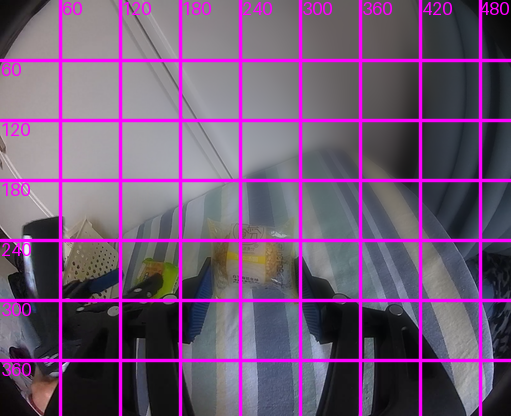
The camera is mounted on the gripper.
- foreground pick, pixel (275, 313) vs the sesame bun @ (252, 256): the sesame bun @ (252, 256)
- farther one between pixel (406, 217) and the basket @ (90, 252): the basket @ (90, 252)
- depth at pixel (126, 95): 18.6 centimeters
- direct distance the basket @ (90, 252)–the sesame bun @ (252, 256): 30.4 centimeters
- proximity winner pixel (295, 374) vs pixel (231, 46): pixel (295, 374)
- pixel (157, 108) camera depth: 21.1 centimeters
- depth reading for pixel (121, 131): 21.8 centimeters
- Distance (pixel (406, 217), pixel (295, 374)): 18.0 centimeters
